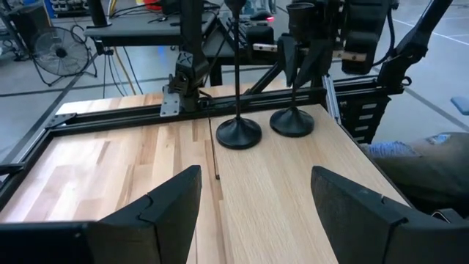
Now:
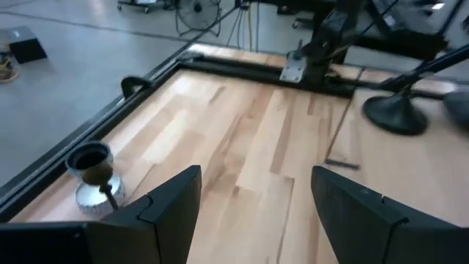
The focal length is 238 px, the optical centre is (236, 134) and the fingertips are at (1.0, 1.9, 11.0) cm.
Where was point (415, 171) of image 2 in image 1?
[256, 176]
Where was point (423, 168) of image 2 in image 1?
[260, 171]
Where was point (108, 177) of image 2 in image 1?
out of view
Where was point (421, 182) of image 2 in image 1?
[260, 183]
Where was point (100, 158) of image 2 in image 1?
out of view
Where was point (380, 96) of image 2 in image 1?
[227, 121]
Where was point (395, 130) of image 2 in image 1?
[239, 148]
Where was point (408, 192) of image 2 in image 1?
[253, 194]
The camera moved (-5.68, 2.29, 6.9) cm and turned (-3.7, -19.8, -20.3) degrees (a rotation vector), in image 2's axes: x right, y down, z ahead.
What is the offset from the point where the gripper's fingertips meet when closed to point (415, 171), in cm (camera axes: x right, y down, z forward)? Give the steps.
Match in image 1: (256, 176)
Lens distortion: small
With the camera's turn undone = (256, 176) rotated by (3.7, 19.8, 20.3) degrees = (327, 183)
Parallax in x = 327 - 415 = -88 px
Pixels from centre = 327 - 236 = 91 px
Depth = (focal length * move right - pixels from centre * move ahead) / parallax = (238 * (-5.68) - 91 * 6.9) / (-88) = (-1351.84 - 627.9) / (-88) = -1979.74 / (-88) = 22.5 cm
Right of the camera ≈ 17.2 cm
Down from the camera ≈ 3.6 cm
From the fingertips = (right, down, depth) - fingertips = (17.2, 3.6, 22.5) - (1.0, 1.9, 11.0) = (16.2, 1.7, 11.5) cm
Would the fingertips close on that exact spot? no
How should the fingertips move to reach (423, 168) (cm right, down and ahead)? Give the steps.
Match in image 1: (260, 171)
Lens distortion: small
With the camera's turn undone = (260, 171) rotated by (3.7, 19.8, 20.3) degrees = (334, 180)
Parallax in x = 334 - 423 = -89 px
Pixels from centre = 334 - 236 = 98 px
Depth = (focal length * move right - pixels from centre * move ahead) / parallax = (238 * (-5.68) - 98 * 6.9) / (-89) = (-1351.84 - 676.2) / (-89) = -2028.04 / (-89) = 22.8 cm
Right of the camera ≈ 18.1 cm
Down from the camera ≈ 3.3 cm
From the fingertips = (right, down, depth) - fingertips = (18.1, 3.3, 22.8) - (1.0, 1.9, 11.0) = (17.1, 1.4, 11.8) cm
Would the fingertips close on that exact spot? no
